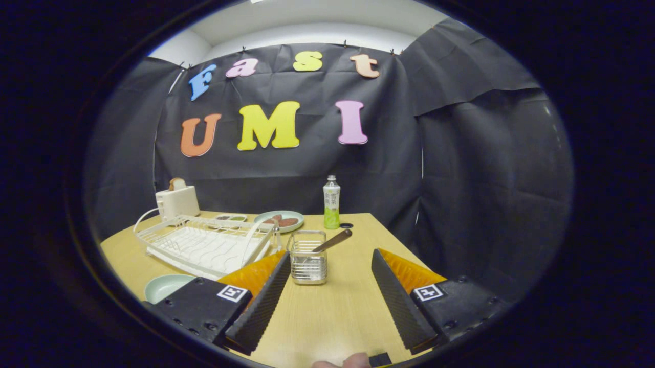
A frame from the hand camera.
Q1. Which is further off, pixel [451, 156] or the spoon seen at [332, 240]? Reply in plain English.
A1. Pixel [451, 156], I'd say.

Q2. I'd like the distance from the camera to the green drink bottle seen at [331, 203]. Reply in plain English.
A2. 22.0 inches, roughly.

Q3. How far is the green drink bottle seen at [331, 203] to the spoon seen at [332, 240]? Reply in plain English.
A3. Around 13.4 inches, point to point.

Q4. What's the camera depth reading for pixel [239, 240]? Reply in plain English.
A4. 16.0 inches, roughly.

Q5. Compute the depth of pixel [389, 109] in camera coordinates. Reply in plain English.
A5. 33.4 inches.

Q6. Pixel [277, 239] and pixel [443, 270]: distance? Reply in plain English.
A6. My estimate is 31.7 inches.

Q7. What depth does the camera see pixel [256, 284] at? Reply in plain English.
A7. It's 3.2 inches away.

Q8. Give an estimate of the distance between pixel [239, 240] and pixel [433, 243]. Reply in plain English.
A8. My estimate is 35.5 inches.

